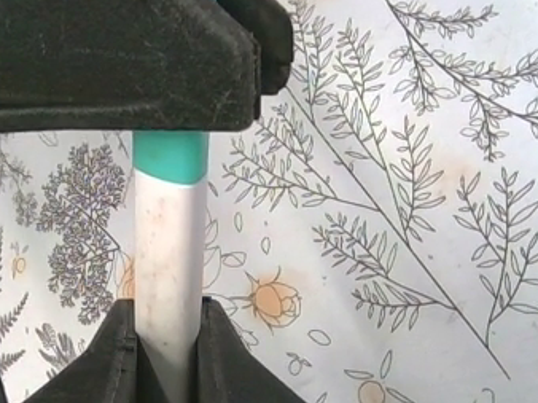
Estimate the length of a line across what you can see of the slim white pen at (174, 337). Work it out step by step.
Actual span ≈ 1.1 cm
Opposite edges: (139, 337), (196, 337)
Span in the image = 196 - 139 = 57 px
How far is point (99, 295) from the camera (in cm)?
28.2
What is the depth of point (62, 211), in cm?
30.5
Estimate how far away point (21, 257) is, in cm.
31.8
